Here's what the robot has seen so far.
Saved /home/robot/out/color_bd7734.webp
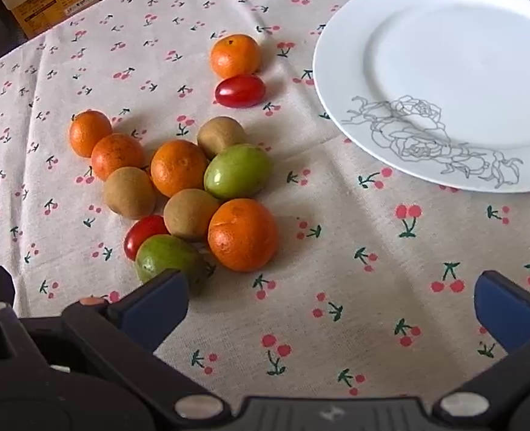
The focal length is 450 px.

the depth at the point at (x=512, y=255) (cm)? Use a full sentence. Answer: Relative to the camera, the point at (x=512, y=255) sits at a depth of 18.4 cm.
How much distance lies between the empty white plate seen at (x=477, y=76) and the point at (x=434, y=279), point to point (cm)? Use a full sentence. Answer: The empty white plate seen at (x=477, y=76) and the point at (x=434, y=279) are 13.1 cm apart.
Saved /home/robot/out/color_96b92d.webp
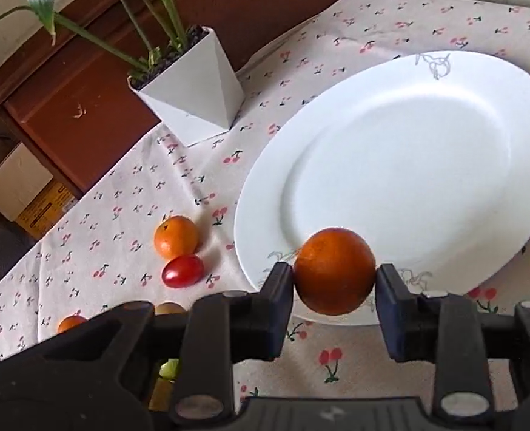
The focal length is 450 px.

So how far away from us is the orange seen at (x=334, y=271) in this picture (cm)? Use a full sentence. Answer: The camera sees the orange seen at (x=334, y=271) at a depth of 13.6 cm.
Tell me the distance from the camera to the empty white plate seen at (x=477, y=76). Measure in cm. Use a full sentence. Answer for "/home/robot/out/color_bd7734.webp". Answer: Measured from the camera, the empty white plate seen at (x=477, y=76) is 23.7 cm away.
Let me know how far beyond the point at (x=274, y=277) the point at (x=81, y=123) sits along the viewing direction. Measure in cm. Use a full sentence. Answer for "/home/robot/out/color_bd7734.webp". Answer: Compared with the point at (x=274, y=277), the point at (x=81, y=123) is farther from the lens by 5.5 cm.
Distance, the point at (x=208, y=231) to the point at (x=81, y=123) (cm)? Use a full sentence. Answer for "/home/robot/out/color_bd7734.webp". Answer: Between the point at (x=208, y=231) and the point at (x=81, y=123), the distance is 12.2 cm.
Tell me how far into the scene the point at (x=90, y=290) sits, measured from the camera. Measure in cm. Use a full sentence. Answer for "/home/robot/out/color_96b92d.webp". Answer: From the lens, the point at (x=90, y=290) is about 36.5 cm away.
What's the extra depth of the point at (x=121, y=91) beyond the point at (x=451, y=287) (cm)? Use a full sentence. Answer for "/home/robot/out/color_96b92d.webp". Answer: Seen from the camera, the point at (x=121, y=91) lies further off than the point at (x=451, y=287) by about 27.1 cm.
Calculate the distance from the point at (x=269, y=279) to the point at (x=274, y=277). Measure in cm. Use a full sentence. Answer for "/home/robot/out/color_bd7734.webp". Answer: Measured in 3D, the distance from the point at (x=269, y=279) to the point at (x=274, y=277) is 0.2 cm.
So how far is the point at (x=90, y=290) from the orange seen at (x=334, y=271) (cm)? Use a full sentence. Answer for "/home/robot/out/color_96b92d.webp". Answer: Going straight from the point at (x=90, y=290) to the orange seen at (x=334, y=271) covers 29.0 cm.
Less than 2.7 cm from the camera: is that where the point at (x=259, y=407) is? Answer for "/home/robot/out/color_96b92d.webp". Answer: No
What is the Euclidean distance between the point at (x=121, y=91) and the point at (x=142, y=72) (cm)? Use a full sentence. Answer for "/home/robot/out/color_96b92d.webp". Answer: The vector from the point at (x=121, y=91) to the point at (x=142, y=72) has a length of 6.2 cm.
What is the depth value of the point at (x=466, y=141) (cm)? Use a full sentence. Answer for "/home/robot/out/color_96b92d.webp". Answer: The distance from the camera to the point at (x=466, y=141) is 23.9 cm.
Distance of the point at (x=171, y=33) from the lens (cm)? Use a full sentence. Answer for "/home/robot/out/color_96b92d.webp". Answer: The distance between the camera and the point at (x=171, y=33) comes out to 37.6 cm.
